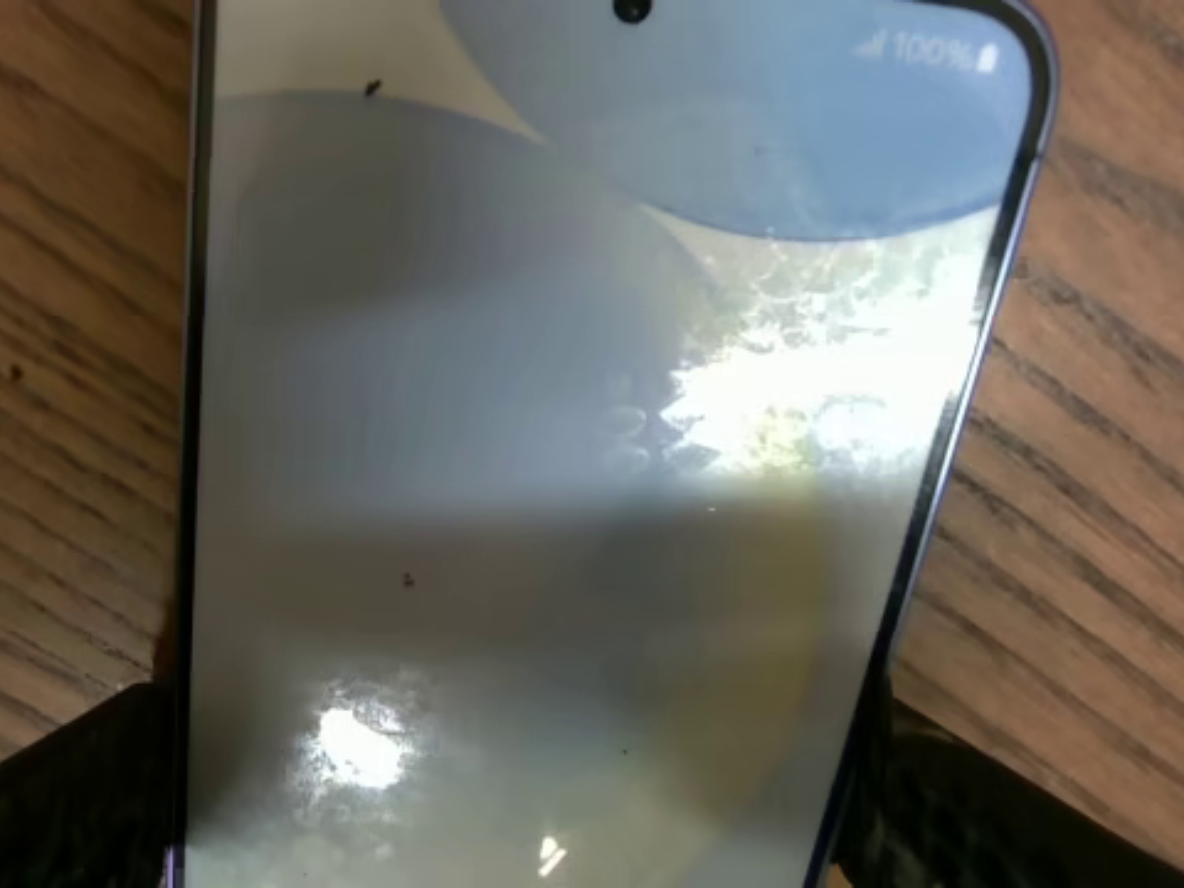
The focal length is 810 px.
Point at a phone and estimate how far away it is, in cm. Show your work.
Position in the image: (603, 233)
Edges: (186, 432), (950, 454)
Apparent size = √((950 − 186)² + (454 − 432)²) = 764 px
Real size ≈ 7.4 cm
Distance = focal length × real size ÷ apparent size = 810 × 7.4 ÷ 764 = 7.8 cm
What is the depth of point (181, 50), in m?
0.08
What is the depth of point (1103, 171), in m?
0.08
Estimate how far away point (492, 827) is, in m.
0.09
